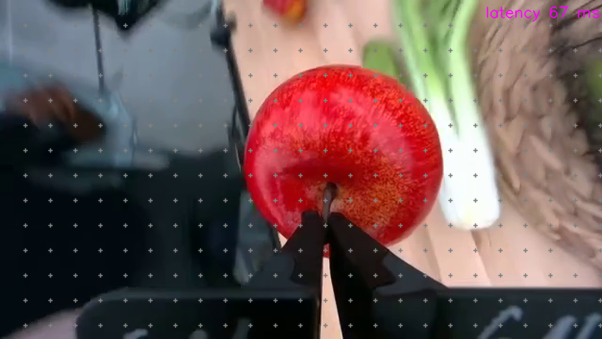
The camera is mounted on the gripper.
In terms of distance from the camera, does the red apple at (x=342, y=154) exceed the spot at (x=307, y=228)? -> yep
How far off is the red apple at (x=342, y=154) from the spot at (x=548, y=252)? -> approximately 11.4 inches
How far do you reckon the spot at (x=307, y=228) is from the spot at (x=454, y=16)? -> approximately 13.5 inches
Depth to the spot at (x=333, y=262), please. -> approximately 3.5 inches
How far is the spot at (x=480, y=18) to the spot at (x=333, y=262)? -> approximately 14.7 inches
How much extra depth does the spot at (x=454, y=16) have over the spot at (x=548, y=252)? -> approximately 1.7 inches
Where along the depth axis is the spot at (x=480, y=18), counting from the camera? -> approximately 13.3 inches
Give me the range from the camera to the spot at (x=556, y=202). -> approximately 11.0 inches
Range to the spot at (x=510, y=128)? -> approximately 12.0 inches
